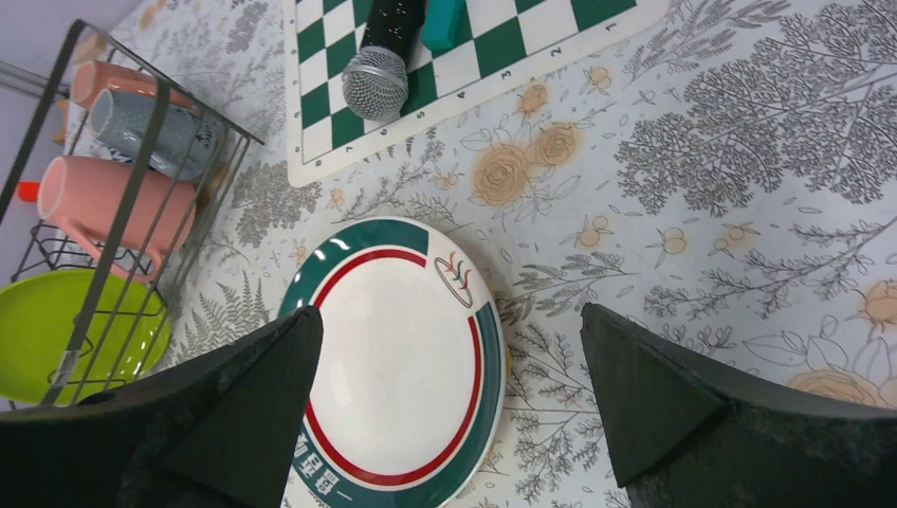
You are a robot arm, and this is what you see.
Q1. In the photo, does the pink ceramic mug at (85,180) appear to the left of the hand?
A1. yes

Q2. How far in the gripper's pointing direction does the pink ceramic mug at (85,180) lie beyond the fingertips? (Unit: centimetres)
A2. 22.0 centimetres.

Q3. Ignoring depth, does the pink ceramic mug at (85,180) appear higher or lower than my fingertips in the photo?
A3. Higher.

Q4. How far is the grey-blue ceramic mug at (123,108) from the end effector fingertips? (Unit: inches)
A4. 16.3 inches.

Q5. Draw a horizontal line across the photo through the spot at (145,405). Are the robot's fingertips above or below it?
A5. Above.

